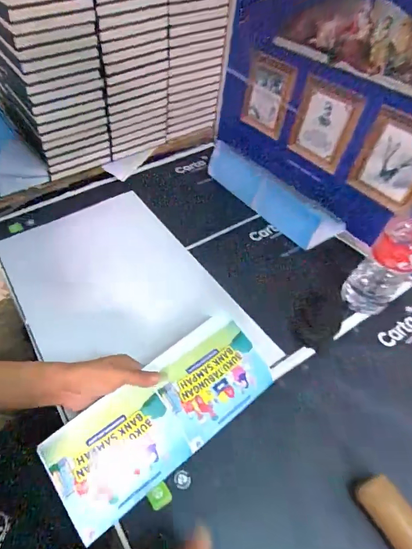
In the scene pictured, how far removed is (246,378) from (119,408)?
181 millimetres

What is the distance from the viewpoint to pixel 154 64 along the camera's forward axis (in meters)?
0.731

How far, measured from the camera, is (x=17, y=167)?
689 mm

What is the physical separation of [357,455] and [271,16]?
80.9cm

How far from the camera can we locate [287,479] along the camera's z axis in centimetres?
46.5

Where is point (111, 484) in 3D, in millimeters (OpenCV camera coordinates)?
(-113, 243, 391)

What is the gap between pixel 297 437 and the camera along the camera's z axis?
1.627 feet

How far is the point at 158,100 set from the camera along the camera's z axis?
79.3 centimetres

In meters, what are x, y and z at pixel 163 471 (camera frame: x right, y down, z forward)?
(-0.056, 0.240, 0.423)

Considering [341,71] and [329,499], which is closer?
[329,499]

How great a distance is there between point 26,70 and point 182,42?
0.353m

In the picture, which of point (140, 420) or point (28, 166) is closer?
point (140, 420)

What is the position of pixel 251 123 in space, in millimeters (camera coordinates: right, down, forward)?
(95, -358, 852)

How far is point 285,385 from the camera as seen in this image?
0.534 meters

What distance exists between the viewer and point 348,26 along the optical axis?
626mm

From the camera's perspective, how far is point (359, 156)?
2.301 feet

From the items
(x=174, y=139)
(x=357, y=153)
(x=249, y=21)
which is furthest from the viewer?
(x=174, y=139)

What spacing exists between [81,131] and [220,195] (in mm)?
352

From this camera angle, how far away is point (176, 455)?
1.425ft

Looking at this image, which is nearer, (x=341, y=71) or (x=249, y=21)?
(x=341, y=71)

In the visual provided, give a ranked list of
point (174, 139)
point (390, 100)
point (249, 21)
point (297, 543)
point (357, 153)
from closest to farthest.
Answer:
point (297, 543), point (390, 100), point (357, 153), point (249, 21), point (174, 139)

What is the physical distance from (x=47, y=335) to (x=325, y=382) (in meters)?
0.467

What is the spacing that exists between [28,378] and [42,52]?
0.568 m
